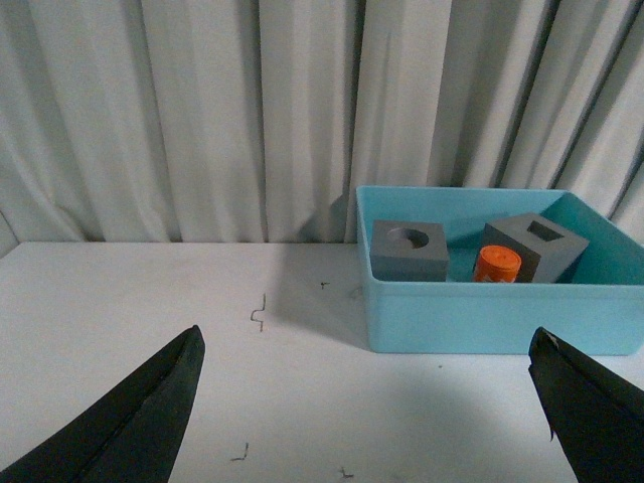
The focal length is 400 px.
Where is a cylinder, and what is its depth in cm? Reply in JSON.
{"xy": [495, 264], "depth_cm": 45.2}
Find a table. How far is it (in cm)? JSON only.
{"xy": [152, 303], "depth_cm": 50.9}
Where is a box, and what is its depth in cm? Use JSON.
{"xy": [473, 317], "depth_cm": 40.5}
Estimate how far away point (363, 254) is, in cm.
43.8
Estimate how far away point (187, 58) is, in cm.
46.5
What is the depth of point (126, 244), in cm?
62.2
